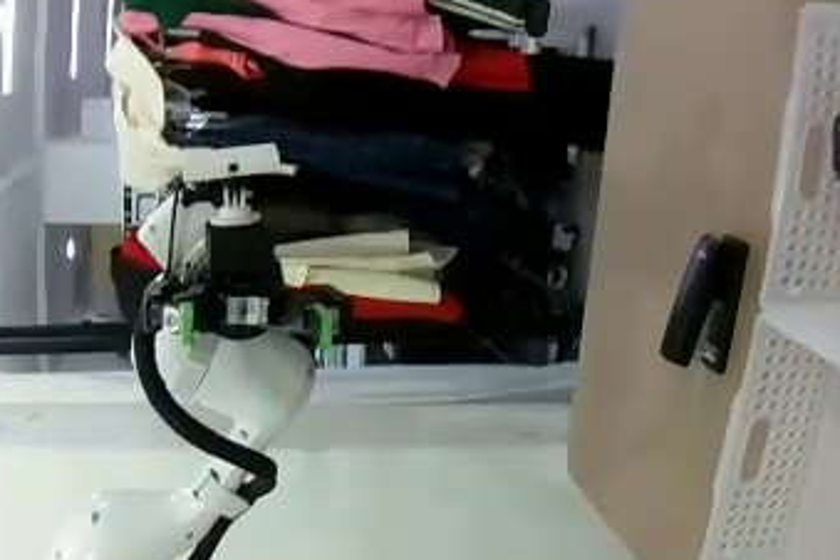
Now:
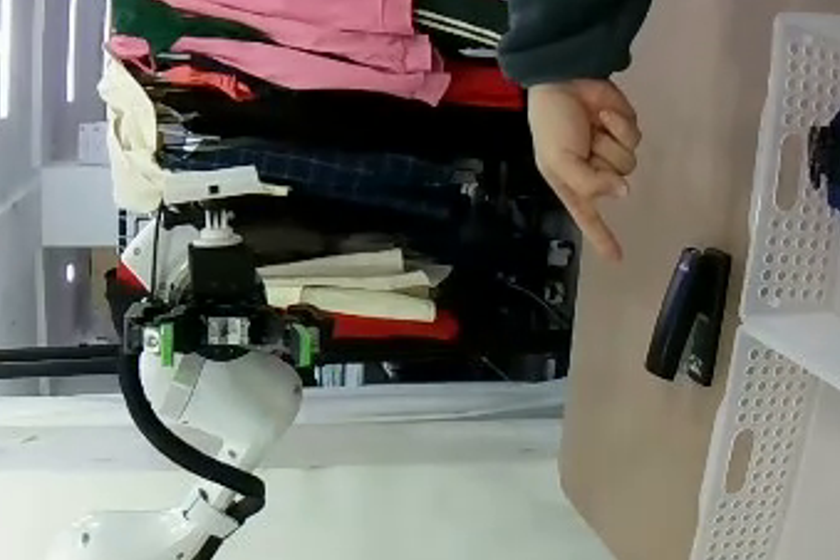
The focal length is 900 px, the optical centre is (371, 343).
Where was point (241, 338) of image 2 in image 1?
[260, 317]
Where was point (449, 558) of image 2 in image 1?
[451, 540]
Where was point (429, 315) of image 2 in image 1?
[434, 297]
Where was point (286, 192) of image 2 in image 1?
[294, 171]
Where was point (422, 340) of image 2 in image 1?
[427, 322]
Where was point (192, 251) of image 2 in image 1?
[209, 229]
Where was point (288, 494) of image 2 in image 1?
[295, 474]
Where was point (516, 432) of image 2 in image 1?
[519, 414]
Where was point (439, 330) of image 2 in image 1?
[444, 312]
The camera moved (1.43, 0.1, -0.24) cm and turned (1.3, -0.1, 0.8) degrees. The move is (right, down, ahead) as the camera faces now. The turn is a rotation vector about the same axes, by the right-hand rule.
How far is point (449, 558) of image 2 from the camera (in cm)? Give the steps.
In image 1: (451, 540)
Lens distortion: small
Corrected for the turn = (451, 540) rotated by (-1.3, 0.1, -0.8) degrees = (456, 560)
Shift in x = 456 - 449 = 7 px, too small to triangulate
Depth ~ 218.0 cm
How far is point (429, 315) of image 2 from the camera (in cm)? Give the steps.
In image 1: (434, 297)
Lens distortion: small
Corrected for the turn = (434, 297) rotated by (-1.3, 0.1, -0.8) degrees = (435, 317)
Shift in x = 435 - 429 = 6 px, too small to triangulate
Depth ~ 215.2 cm
